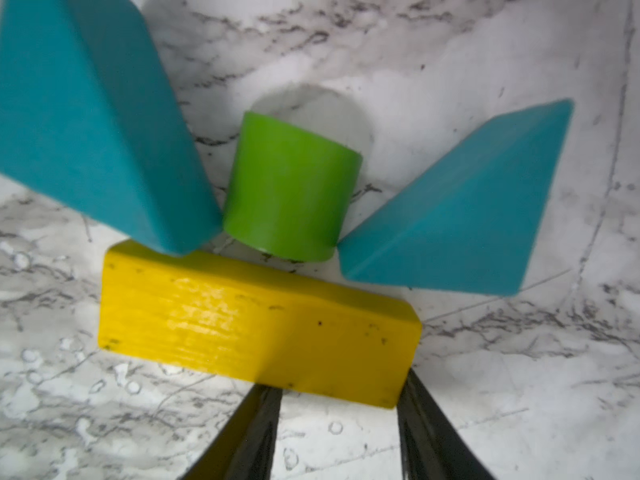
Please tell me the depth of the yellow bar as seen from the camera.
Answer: 8 cm
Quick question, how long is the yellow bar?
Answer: 9 cm
